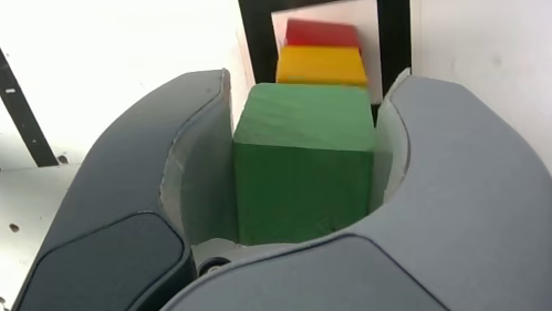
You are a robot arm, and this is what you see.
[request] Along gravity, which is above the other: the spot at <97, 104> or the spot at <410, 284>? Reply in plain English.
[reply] The one that's higher is the spot at <410, 284>.
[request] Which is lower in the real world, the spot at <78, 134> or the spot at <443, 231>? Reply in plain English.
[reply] Of the spot at <78, 134> and the spot at <443, 231>, the spot at <78, 134> is lower.
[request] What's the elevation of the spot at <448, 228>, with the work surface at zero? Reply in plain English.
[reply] Relative to the work surface, the height of the spot at <448, 228> is 0.207 m.
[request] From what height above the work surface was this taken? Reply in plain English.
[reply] The camera is 0.257 m above the work surface.
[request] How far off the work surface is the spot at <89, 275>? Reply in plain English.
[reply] Measured up from the work surface, the spot at <89, 275> is at 0.215 m.
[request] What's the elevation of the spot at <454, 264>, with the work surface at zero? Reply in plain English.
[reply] The spot at <454, 264> is 0.213 m above the work surface.
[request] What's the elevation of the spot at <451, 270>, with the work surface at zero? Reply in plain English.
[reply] Measured up from the work surface, the spot at <451, 270> is at 0.214 m.
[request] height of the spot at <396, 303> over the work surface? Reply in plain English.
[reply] Measured up from the work surface, the spot at <396, 303> is at 0.219 m.
